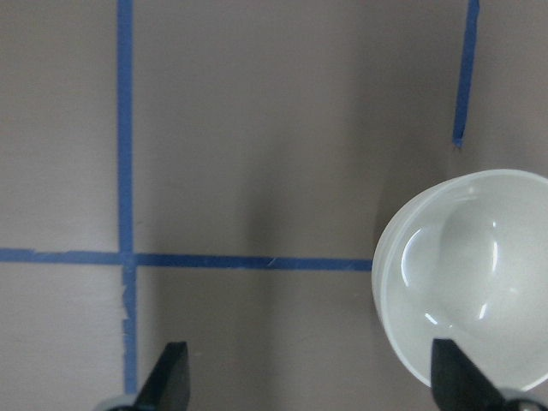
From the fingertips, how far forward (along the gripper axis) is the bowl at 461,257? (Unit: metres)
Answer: The bowl at 461,257 is 0.159 m ahead.
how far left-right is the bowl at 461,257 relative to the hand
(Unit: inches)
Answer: Close to 5.3 in to the right.
